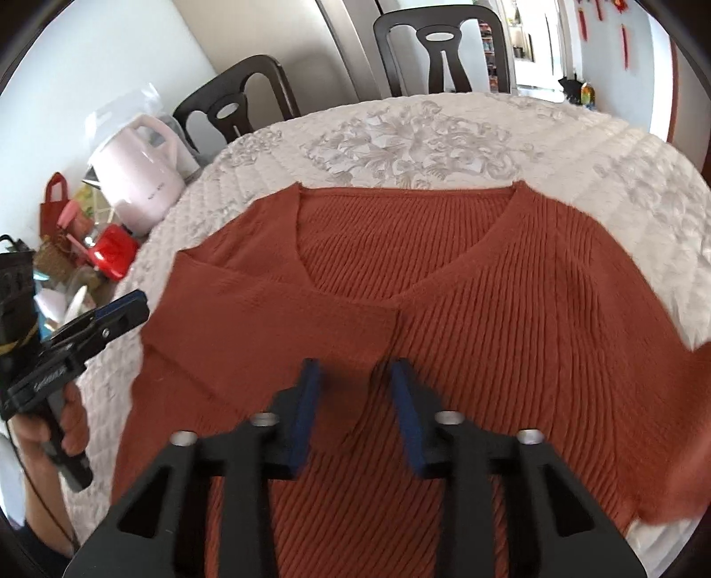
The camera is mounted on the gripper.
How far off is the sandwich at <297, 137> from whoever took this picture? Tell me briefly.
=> I can't see the sandwich here.
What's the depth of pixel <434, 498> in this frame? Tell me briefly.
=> The camera sees pixel <434, 498> at a depth of 8.1 cm.
